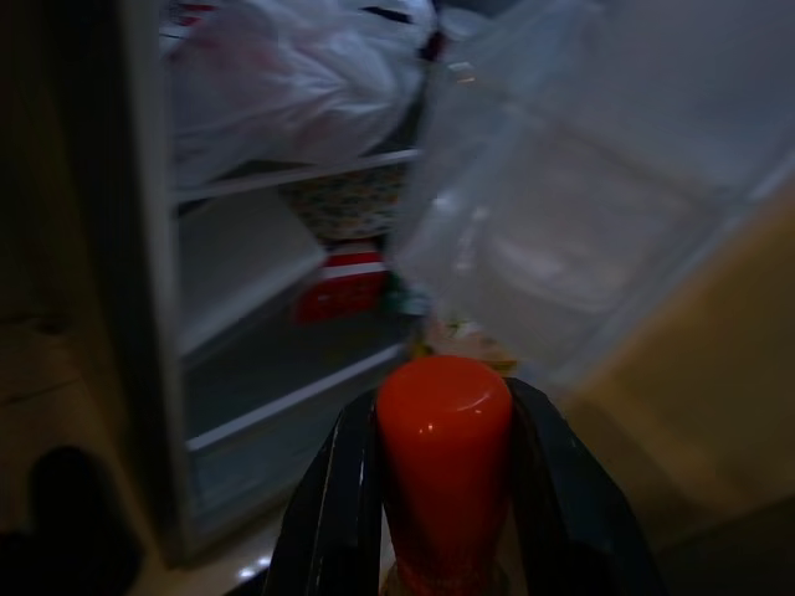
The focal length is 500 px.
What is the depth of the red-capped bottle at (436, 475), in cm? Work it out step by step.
Real size ~ 2.1 cm
Edge pixels: (388, 475), (507, 475)
Size in the image = 507 - 388 = 119 px
Depth = focal length * real size / size in the image = 500 * 2.1 / 119 = 8.8 cm
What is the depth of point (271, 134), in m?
0.386
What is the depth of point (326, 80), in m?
0.360
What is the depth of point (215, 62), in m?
0.327
